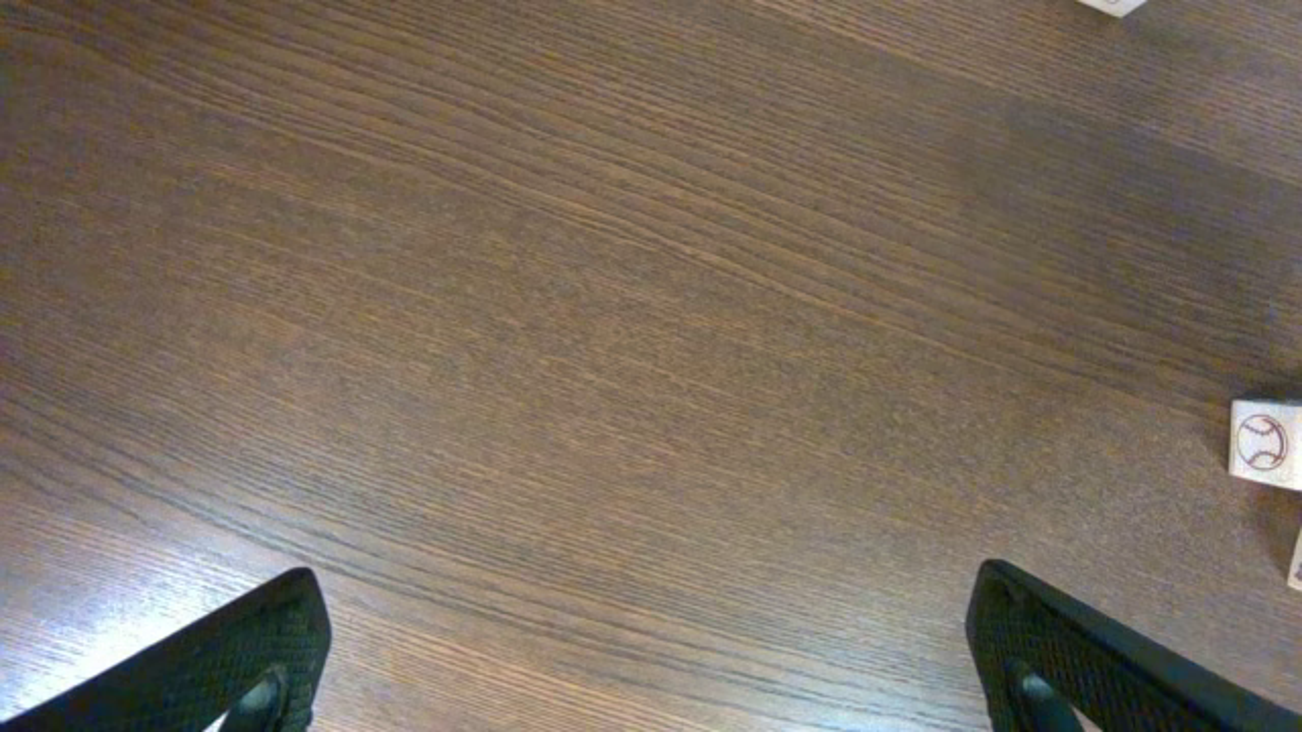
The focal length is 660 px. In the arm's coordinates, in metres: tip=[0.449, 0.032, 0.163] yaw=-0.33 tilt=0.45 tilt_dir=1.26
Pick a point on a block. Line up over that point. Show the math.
Block: at (1264, 419)
Spot straight below the gripper: (653, 449)
Gap right in the image: about 0.231 m
Gap up in the image: about 0.016 m
Image right, in the arm's axes = (cos(yaw), sin(yaw)) = (cos(-0.33), sin(-0.33)) = (0.946, -0.324)
Image up, in the arm's axes = (-sin(yaw), cos(yaw)) = (0.324, 0.946)
Move = gap right * image right + gap up * image up = 0.231 * (0.946, -0.324) + 0.016 * (0.324, 0.946) = (0.224, -0.060) m
Target = tip + move = (0.449, 0.032) + (0.224, -0.060) = (0.673, -0.028) m
Distance to move = sqrt(0.224^2 + (-0.060)^2) = 0.232 m
Lined up before moving (within 0.02 m)? 0.232 >= 0.02, so no
